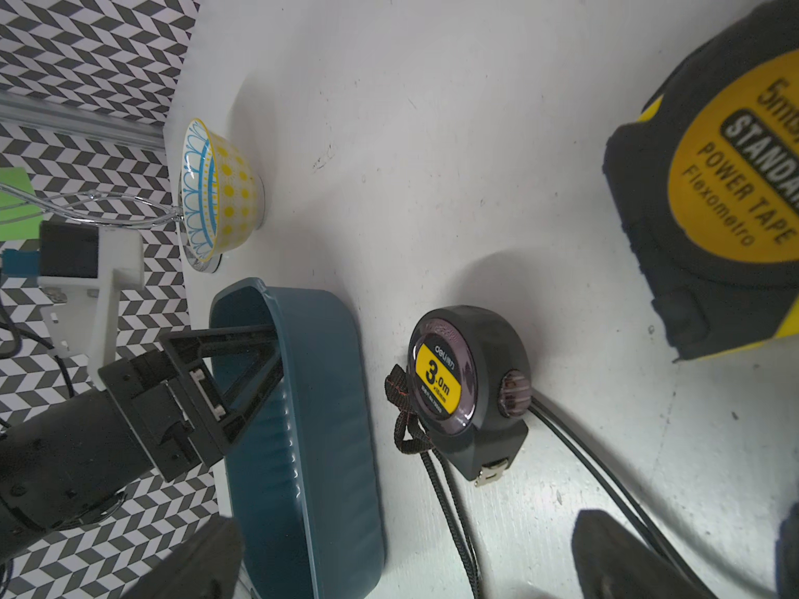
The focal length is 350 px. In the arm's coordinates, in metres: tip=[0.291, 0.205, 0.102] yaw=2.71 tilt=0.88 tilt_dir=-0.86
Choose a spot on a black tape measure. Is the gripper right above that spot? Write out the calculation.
Black tape measure: at (458, 378)
Spot straight below the gripper: (521, 440)
Error right in the picture ≈ -0.018 m
Error up in the picture ≈ 0.024 m
Picture right, in the arm's axes = (cos(yaw), sin(yaw)) = (cos(2.71), sin(2.71)) = (-0.908, 0.418)
Picture up, in the arm's axes = (-sin(yaw), cos(yaw)) = (-0.418, -0.908)
Move = error right × picture right + error up × picture up = -0.018 × (-0.908, 0.418) + 0.024 × (-0.418, -0.908) = (0.006, -0.029) m
New position = tip + move = (0.291, 0.205) + (0.006, -0.029) = (0.297, 0.176) m
Length of the move = √(0.006² + (-0.029)²) = 0.030 m
Lined up (within 0.02 m)? 0.030 ≥ 0.02, so no
